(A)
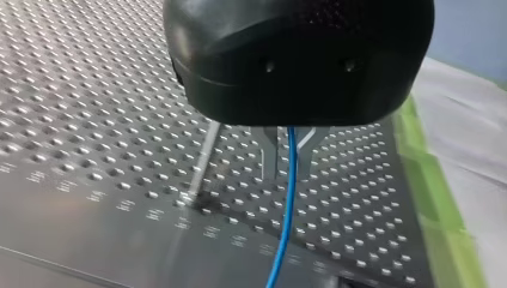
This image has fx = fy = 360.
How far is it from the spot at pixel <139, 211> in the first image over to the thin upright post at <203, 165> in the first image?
52 mm

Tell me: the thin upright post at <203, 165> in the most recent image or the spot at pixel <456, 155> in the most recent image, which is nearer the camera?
The thin upright post at <203, 165> in the most recent image

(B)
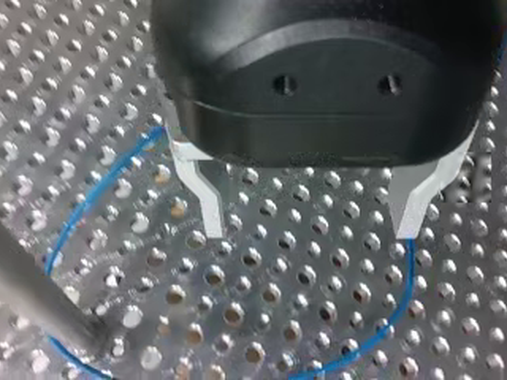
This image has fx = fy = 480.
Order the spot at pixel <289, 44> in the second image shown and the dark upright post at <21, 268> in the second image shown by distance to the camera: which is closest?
The spot at pixel <289, 44> in the second image shown

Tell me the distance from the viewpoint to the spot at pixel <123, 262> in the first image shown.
211 mm

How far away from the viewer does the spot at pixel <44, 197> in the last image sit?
231 mm

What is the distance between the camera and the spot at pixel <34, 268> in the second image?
114 mm

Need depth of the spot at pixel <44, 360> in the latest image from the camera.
201 mm

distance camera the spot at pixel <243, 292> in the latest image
225 mm

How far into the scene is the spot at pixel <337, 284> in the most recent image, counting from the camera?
234 mm

